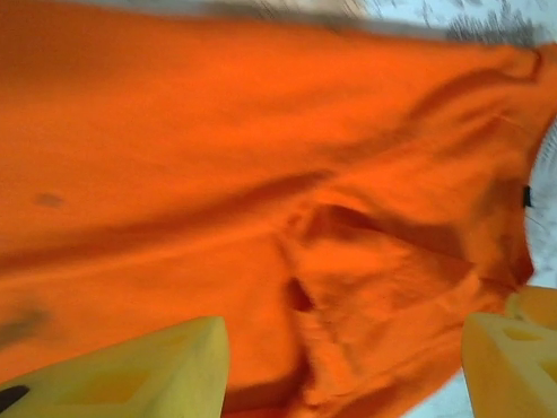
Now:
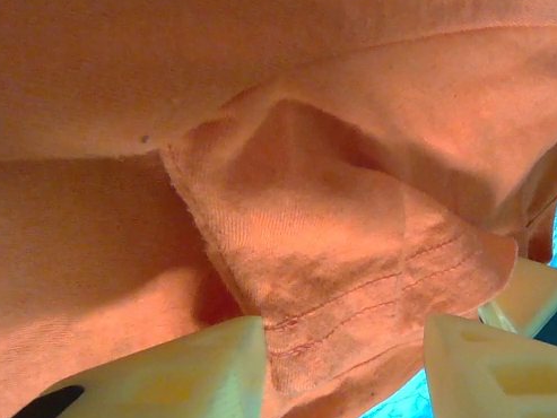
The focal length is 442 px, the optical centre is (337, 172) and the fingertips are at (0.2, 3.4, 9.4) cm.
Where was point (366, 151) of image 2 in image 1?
[361, 220]
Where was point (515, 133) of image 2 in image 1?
[448, 191]
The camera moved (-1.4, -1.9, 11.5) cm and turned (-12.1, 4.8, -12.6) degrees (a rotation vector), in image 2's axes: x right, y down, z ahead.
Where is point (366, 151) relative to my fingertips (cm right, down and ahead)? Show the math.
Same point in image 1: (361, 220)
Lens distortion: small
With the camera's turn undone = (361, 220) rotated by (12.1, -4.8, 12.6) degrees = (323, 127)
Parallax in x = 323 - 366 = -43 px
Pixels from centre = 323 - 337 = -14 px
Depth = (focal length * move right - pixels from centre * move ahead) / parallax = (442 * (-1.4) - (-14) * 11.5) / (-43) = (-618.8 - (-161)) / (-43) = -457.8 / (-43) = 10.6 cm
Right of the camera = (x - centre x) * depth / focal length = (366 - 337) * 10.6 / 442 = 0.7 cm
Down from the camera = (y - centre y) * depth / focal length = (151 - 172) * 10.6 / 442 = -0.5 cm
Offset = (right, down, depth) - fingertips = (0.7, -0.5, 10.6) - (0.2, 3.4, 9.4) = (0.5, -3.9, 1.2) cm
Between the fingers? no
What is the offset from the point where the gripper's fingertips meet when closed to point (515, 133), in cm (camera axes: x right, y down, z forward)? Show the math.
Same point in image 1: (448, 191)
Lens distortion: small
With the camera's turn undone = (448, 191) rotated by (12.1, -4.8, 12.6) degrees = (414, 118)
Parallax in x = 414 - 515 = -101 px
Pixels from centre = 414 - 337 = 77 px
Depth = (focal length * move right - pixels from centre * move ahead) / parallax = (442 * (-1.4) - 77 * 11.5) / (-101) = (-618.8 - 885.5) / (-101) = -1504.3 / (-101) = 14.9 cm
Right of the camera = (x - centre x) * depth / focal length = (515 - 337) * 14.9 / 442 = 6.0 cm
Down from the camera = (y - centre y) * depth / focal length = (133 - 172) * 14.9 / 442 = -1.3 cm
Offset = (right, down, depth) - fingertips = (6.0, -1.3, 14.9) - (0.2, 3.4, 9.4) = (5.8, -4.7, 5.5) cm
Between the fingers? no
